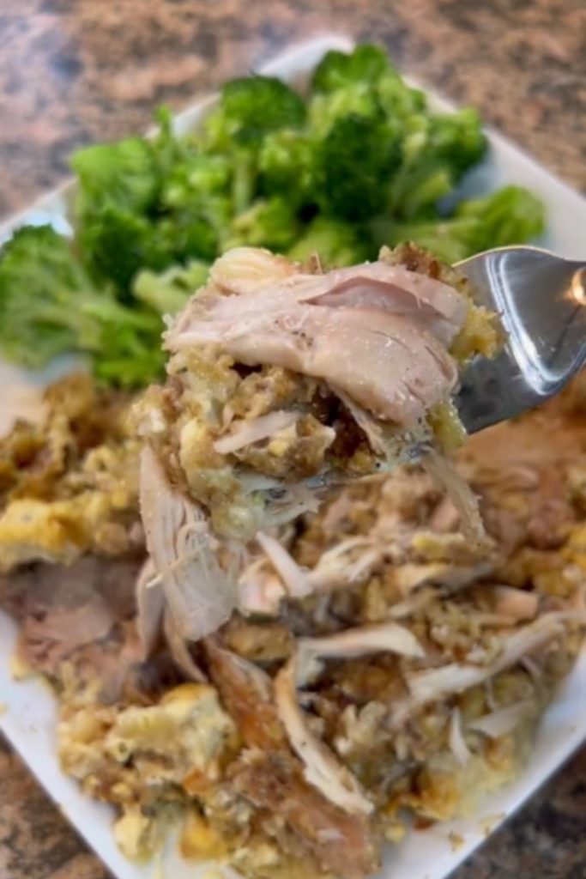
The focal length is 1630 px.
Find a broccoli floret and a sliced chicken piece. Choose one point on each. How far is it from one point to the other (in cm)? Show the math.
Broccoli floret: pixel (472, 225), depth ≈ 39.9 cm
Sliced chicken piece: pixel (338, 352), depth ≈ 27.5 cm
Difference in the image plane ≈ 5.2 cm
Depth difference = 39.9 - 27.5 = 12.4 cm
Total distance = √(difference in the image plane² + depth difference²) = √(5.2² + 12.4²) = 13.4 cm
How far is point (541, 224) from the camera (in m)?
0.392
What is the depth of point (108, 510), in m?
0.355
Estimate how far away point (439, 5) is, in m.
0.501
